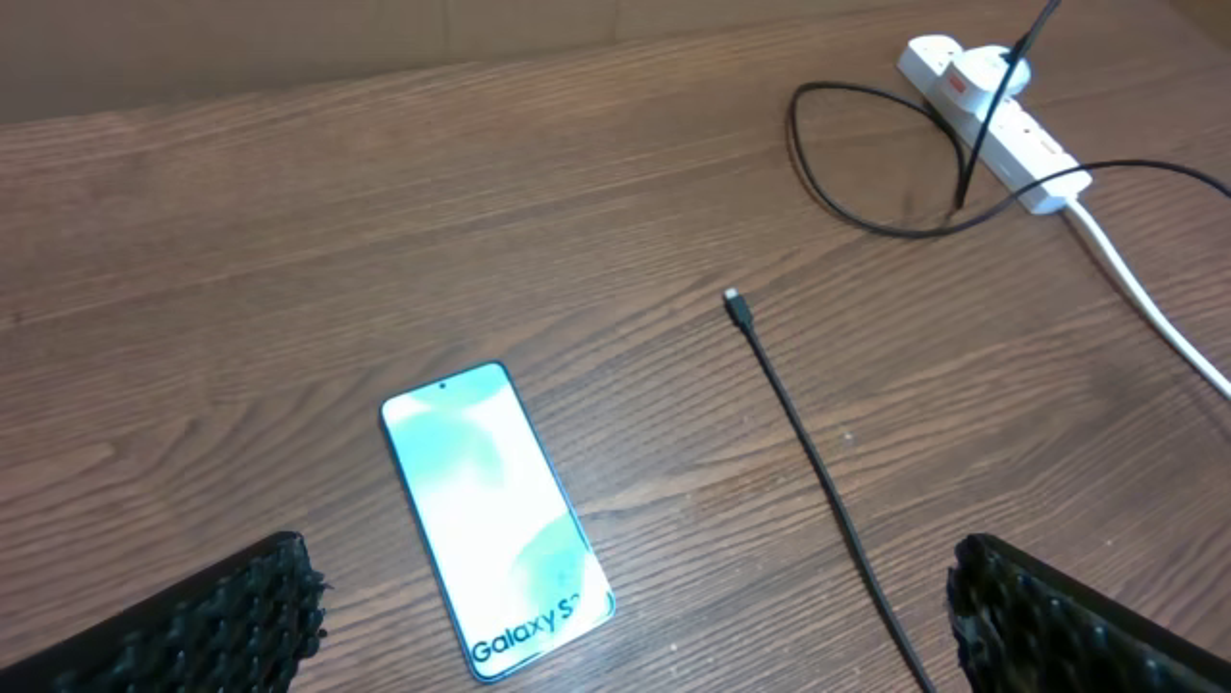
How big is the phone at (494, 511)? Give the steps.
True span ≈ 15.7 cm
Opposite edges: (444, 379), (549, 652)
Apparent span = sqrt((549 - 444)^2 + (652 - 379)^2) = 292 px
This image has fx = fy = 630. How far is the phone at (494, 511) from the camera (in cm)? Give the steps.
Depth = focal length * true span / apparent span = 630 * 15.7 / 292 = 33.9 cm
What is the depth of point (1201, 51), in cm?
72.6
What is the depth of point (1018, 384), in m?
0.439
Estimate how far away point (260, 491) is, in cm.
32.5
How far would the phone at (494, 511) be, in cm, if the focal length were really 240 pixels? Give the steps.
Depth = focal length * true span / apparent span = 240 * 15.7 / 292 = 12.9 cm
